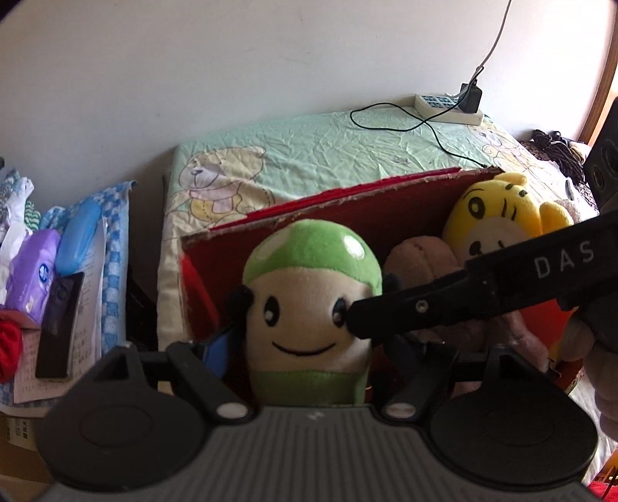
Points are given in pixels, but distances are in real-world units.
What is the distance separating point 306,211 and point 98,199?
477 millimetres

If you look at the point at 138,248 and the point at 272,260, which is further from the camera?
the point at 138,248

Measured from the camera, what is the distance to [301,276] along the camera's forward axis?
123mm

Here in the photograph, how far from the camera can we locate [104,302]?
29.7 centimetres

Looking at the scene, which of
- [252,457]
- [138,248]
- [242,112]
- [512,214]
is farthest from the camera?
[138,248]

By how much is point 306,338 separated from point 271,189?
321 mm

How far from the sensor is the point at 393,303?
4.38 inches

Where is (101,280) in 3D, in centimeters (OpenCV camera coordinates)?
(-29.9, 3.3, 31.4)

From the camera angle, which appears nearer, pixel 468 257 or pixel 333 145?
pixel 468 257

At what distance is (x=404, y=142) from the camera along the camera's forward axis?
503 millimetres

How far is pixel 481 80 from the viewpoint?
1.970 ft

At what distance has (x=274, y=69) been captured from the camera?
47.2cm

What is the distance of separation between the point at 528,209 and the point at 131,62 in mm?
620

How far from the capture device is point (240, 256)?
19.5 cm

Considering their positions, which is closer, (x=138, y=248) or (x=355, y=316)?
(x=355, y=316)

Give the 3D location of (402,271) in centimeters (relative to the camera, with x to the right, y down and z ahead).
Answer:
(6.2, 1.1, 20.6)

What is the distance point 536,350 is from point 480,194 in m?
0.134

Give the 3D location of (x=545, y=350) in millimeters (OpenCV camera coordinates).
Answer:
(143, 59, 132)

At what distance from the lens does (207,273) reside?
194 millimetres

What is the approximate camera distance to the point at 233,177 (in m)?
0.425

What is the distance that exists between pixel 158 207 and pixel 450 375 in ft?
2.299

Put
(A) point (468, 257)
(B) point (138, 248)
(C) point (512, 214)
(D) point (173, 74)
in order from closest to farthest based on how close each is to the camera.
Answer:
(C) point (512, 214) < (A) point (468, 257) < (D) point (173, 74) < (B) point (138, 248)

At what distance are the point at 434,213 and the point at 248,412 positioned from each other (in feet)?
0.760
